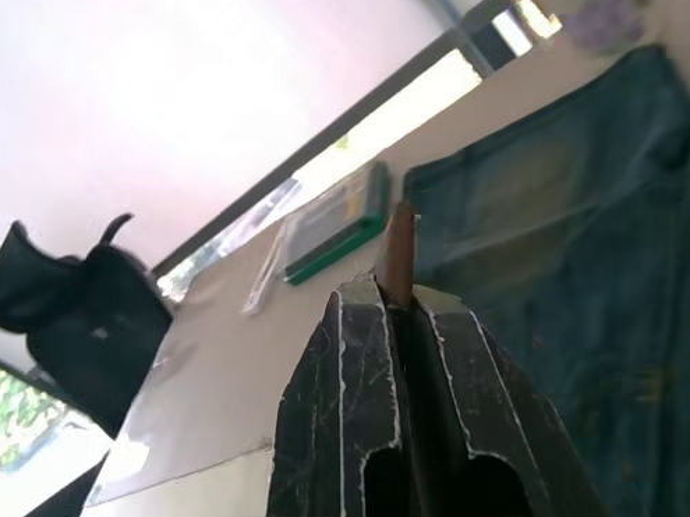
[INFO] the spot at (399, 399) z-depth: 2.5 inches.
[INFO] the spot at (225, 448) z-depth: 20.5 inches.
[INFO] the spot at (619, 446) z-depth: 9.6 inches.
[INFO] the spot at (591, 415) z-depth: 10.4 inches.
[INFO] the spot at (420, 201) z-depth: 20.5 inches.
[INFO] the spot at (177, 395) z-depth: 27.1 inches.
